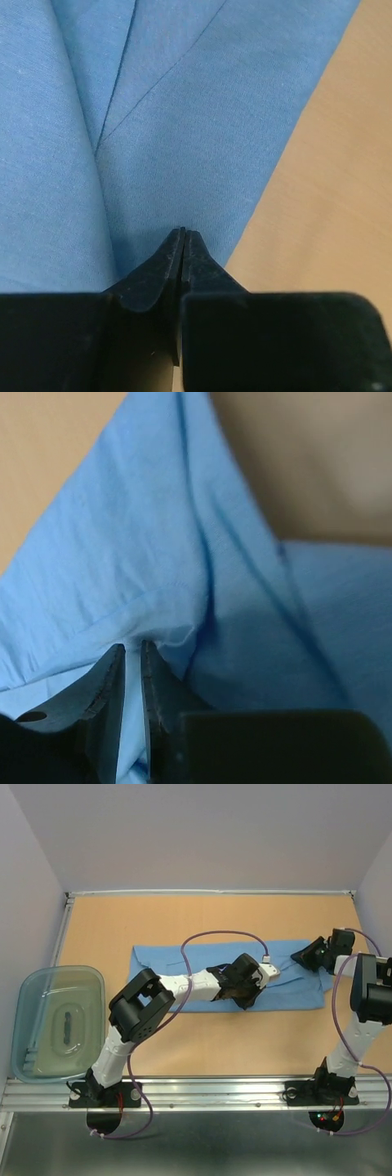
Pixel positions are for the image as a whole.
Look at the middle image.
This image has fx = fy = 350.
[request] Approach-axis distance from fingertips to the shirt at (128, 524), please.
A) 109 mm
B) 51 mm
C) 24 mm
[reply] C)
